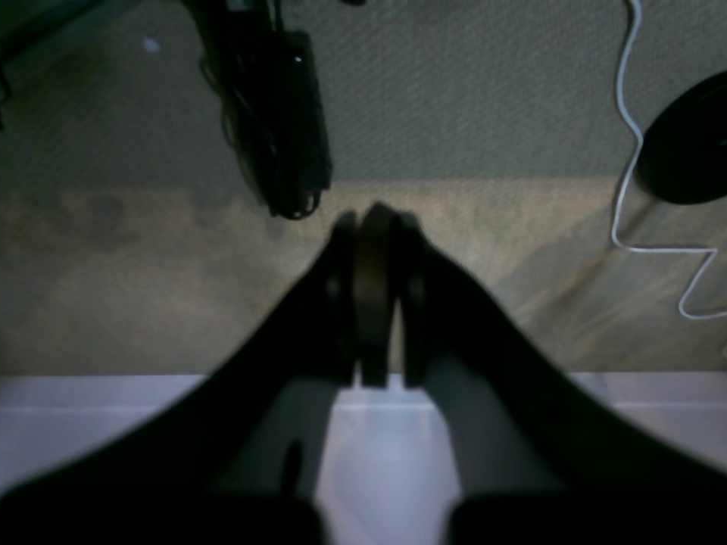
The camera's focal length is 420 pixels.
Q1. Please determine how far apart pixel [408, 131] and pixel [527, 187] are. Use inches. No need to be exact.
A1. 4

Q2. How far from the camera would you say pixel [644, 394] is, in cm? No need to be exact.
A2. 50

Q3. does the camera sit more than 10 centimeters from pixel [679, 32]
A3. Yes.

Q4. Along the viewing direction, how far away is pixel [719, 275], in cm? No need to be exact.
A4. 40

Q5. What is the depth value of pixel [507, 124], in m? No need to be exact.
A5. 0.30

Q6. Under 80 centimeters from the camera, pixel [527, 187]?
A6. Yes.

